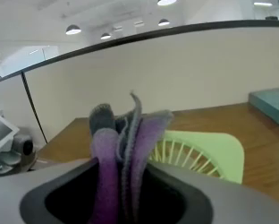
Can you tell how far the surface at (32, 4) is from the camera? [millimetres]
About 2494 mm
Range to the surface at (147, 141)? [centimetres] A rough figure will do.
About 10 cm
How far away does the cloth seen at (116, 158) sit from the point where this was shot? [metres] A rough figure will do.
About 0.10 m
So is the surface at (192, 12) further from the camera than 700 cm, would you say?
No
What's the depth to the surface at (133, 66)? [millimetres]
About 430 mm
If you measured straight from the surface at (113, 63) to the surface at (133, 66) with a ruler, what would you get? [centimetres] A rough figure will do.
About 7 cm
